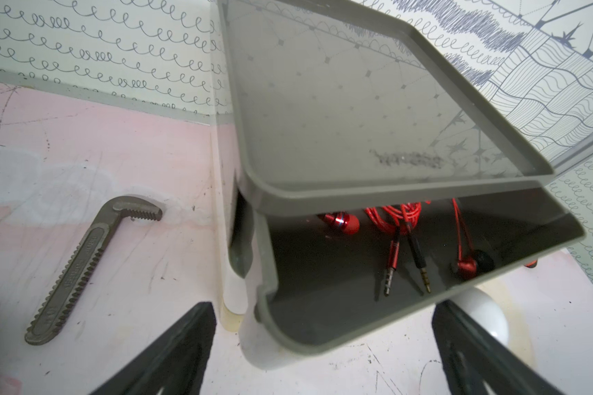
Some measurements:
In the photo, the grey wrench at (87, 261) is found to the left of the gripper.
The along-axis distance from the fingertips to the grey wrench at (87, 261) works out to 91 millimetres.
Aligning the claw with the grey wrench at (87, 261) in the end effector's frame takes 209 millimetres left and 62 millimetres down.
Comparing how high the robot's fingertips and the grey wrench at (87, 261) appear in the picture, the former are lower.
